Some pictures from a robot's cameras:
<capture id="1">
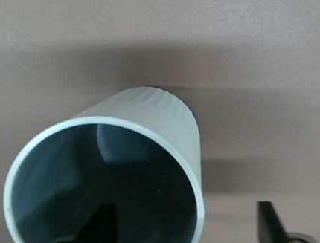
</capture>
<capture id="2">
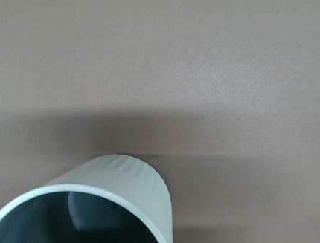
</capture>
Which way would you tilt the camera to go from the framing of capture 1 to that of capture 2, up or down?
up
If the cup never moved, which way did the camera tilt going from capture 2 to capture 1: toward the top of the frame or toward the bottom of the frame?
toward the bottom of the frame
